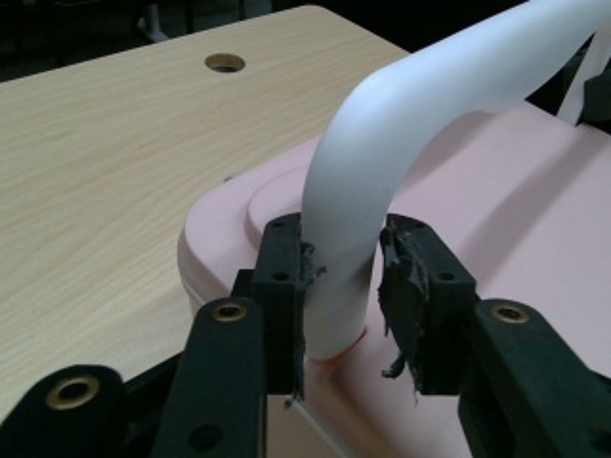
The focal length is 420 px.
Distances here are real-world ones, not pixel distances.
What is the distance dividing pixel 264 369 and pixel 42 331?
0.858ft

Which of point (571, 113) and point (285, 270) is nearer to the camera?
point (285, 270)

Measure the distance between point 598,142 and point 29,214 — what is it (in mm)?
382

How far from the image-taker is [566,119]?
218mm

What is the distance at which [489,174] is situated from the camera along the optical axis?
7.44 inches

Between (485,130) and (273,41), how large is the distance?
430 millimetres

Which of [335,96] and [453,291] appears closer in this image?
[453,291]

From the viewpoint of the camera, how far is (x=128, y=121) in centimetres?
40.9

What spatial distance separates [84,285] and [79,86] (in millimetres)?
255

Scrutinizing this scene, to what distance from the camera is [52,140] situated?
0.377 meters

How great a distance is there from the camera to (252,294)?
7.6cm

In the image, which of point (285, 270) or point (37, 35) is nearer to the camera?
point (285, 270)

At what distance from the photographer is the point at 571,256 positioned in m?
0.162

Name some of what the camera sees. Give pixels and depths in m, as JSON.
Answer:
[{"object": "lid", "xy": [556, 220], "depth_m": 0.175}]

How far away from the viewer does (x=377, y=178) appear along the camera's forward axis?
0.085 meters

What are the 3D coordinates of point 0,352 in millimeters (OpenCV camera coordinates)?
(-184, 74, 251)

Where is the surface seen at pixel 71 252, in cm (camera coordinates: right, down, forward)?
(-17.0, 1.7, 30.3)

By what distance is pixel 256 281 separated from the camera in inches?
2.99
